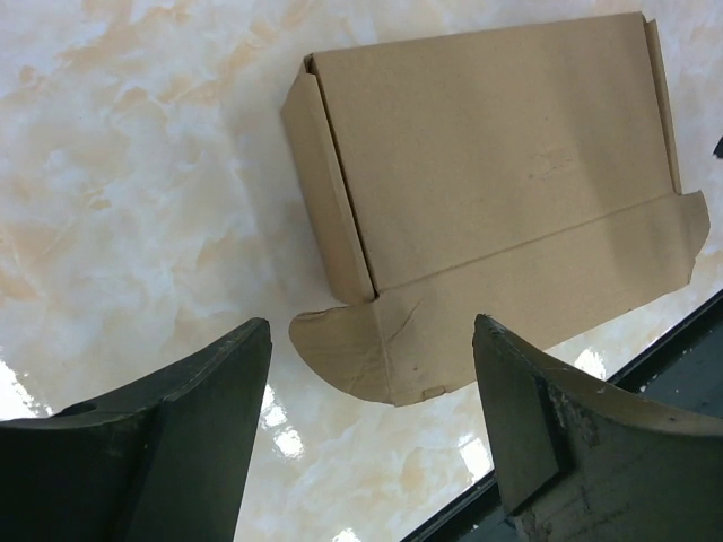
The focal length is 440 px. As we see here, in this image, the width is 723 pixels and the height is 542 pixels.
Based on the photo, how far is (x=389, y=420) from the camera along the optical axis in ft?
0.750

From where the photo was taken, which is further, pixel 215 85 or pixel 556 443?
pixel 215 85

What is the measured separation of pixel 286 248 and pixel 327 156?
6.1 centimetres

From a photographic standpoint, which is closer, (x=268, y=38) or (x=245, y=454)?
(x=245, y=454)

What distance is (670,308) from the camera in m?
0.303

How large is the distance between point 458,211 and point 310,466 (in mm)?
140

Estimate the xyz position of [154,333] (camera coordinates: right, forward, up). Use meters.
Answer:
(-0.091, 0.187, -0.026)

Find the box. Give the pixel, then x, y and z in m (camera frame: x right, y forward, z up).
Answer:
(497,158), at (0.054, 0.184, 0.047)

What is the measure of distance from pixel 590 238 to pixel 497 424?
0.398 feet

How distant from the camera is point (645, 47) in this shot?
214 mm

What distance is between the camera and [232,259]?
7.79 inches

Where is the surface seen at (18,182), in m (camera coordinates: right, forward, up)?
(-0.134, 0.168, 0.034)

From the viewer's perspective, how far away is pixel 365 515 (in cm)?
22.6

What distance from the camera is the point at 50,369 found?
0.571ft

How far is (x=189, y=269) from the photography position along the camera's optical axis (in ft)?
0.628

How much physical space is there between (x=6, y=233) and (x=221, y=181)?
0.273 ft

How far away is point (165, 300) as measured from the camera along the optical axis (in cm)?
18.8
